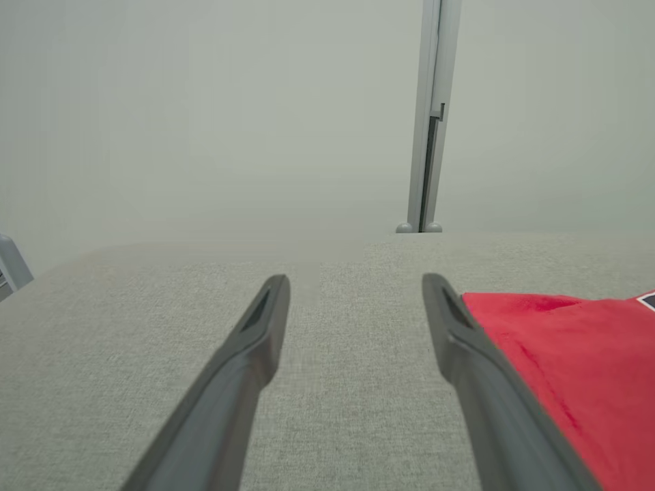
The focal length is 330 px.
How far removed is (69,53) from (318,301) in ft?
2.32

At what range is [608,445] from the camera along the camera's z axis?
0.14 meters

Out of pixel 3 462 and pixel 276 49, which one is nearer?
pixel 3 462

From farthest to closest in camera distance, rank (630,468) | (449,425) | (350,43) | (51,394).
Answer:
(350,43), (51,394), (449,425), (630,468)

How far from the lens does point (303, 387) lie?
225 millimetres

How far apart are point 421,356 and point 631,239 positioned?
0.40 metres

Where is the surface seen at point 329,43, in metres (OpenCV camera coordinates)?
(0.006, -0.376, 0.635)

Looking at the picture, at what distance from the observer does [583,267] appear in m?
0.33

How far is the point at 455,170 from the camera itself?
0.73 m

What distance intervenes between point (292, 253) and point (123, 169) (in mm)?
548

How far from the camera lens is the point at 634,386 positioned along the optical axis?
6.38 inches

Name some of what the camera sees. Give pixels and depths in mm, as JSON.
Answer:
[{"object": "red garment", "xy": [629, 381], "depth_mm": 164}]

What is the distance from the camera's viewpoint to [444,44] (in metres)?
0.62

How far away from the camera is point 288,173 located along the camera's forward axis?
748 millimetres

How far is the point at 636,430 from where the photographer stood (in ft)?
0.47

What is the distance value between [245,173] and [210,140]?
0.09 metres

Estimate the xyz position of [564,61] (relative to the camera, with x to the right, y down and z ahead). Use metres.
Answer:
(0.463, -0.363, 0.608)

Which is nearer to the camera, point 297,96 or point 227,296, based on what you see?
point 227,296
